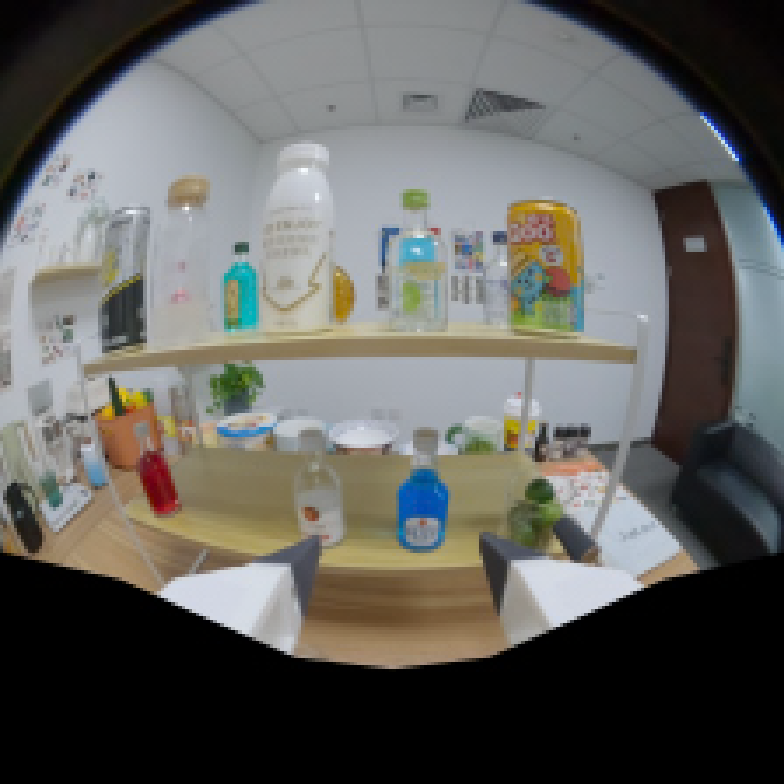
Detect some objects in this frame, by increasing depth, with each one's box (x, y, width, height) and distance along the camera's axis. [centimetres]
yellow soda can: [508, 200, 76, 132]; 15.3 cm
clear bottle with green cap: [388, 189, 60, 143]; 16.9 cm
clear bottle with tan cap: [147, 175, 63, 171]; 17.5 cm
white bottle: [259, 144, 73, 188]; 17.7 cm
white bottle: [294, 430, 52, 116]; 21.2 cm
blue liquid bottle: [399, 427, 49, 126]; 21.2 cm
red liquid bottle: [133, 424, 49, 94]; 22.2 cm
clear glass bottle: [483, 231, 28, 98]; 26.2 cm
clear glass bottle: [224, 242, 35, 90]; 27.5 cm
clear glass bottle: [172, 385, 24, 70]; 63.8 cm
green potted plant: [206, 364, 56, 52]; 135.1 cm

